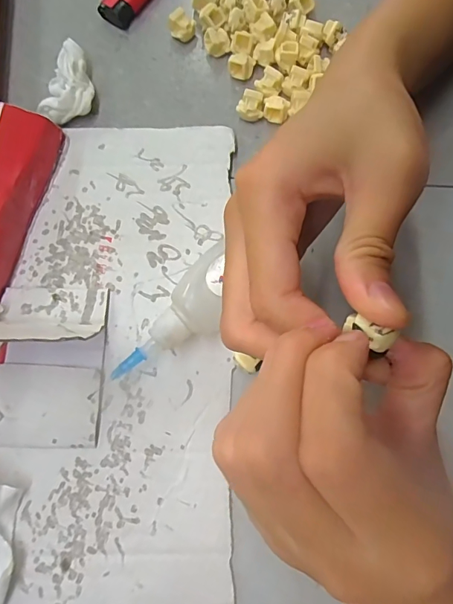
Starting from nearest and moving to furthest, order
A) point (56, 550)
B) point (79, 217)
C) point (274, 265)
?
point (274, 265) < point (56, 550) < point (79, 217)

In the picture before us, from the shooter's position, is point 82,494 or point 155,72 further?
point 155,72

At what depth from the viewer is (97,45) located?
10.10 inches

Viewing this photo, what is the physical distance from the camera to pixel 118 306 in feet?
0.745

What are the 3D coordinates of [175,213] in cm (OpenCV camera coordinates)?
(-2.7, -4.9, 23.5)

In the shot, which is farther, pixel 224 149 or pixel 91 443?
pixel 224 149

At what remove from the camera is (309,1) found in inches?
9.62

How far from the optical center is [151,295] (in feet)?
0.746

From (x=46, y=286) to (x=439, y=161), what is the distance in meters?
0.228

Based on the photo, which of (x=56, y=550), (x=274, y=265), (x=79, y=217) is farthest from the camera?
(x=79, y=217)

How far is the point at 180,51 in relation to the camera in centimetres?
25.4

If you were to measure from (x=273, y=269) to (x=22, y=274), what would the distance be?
151 mm

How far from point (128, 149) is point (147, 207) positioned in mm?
37

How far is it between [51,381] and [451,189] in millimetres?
236

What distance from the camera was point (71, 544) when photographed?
209 millimetres

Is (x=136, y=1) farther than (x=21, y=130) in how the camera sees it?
Yes

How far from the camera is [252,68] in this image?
0.801ft

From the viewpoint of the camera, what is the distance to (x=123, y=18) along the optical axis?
0.255 meters

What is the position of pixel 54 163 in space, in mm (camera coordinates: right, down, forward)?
(-96, -78, 242)

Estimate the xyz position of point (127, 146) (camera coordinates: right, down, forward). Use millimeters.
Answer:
(-56, -89, 242)

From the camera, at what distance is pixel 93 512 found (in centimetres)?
21.1

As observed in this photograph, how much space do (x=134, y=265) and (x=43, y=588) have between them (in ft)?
0.493

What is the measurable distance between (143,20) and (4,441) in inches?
9.86
